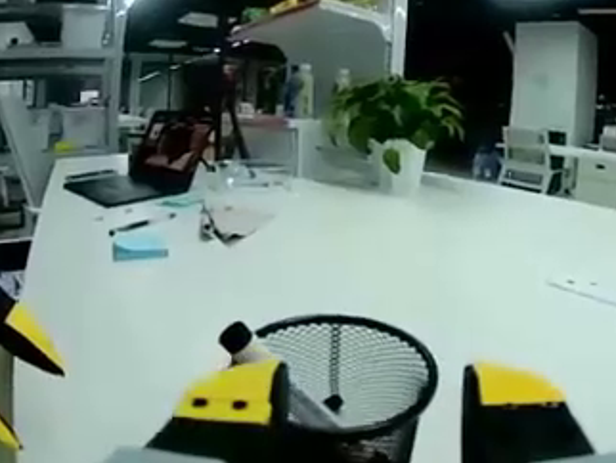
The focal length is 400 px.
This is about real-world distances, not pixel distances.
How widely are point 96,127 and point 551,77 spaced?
549.2 cm

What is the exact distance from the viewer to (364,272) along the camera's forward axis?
1.710ft

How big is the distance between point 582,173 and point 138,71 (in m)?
7.041

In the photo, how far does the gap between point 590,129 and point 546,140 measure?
2937 mm

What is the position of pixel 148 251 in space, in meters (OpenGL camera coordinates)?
(-0.222, -0.033, -0.531)

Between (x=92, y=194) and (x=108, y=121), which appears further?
(x=108, y=121)

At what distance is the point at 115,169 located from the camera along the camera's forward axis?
1.212 m

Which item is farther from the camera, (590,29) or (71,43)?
(590,29)

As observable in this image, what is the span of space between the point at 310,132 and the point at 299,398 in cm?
105.2

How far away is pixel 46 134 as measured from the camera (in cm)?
205.6

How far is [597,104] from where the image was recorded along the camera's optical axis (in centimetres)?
451.5

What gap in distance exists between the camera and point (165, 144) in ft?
3.392

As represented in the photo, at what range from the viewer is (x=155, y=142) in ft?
3.479

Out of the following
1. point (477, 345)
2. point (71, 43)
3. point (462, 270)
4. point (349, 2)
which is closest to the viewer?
point (477, 345)

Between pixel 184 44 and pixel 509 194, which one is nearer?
pixel 509 194

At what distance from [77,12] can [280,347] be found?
7.981 ft

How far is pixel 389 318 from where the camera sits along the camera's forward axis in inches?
15.99

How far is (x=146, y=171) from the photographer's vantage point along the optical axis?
1046 mm

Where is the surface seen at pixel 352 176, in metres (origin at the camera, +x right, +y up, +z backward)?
(0.130, 0.158, -1.157)

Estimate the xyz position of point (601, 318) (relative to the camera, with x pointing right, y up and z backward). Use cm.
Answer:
(31.7, -11.1, -35.5)

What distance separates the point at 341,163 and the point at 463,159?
4650mm

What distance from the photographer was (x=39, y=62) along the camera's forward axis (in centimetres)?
210.9

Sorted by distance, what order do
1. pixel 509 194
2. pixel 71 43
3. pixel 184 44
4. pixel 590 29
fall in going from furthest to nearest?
pixel 184 44, pixel 590 29, pixel 71 43, pixel 509 194
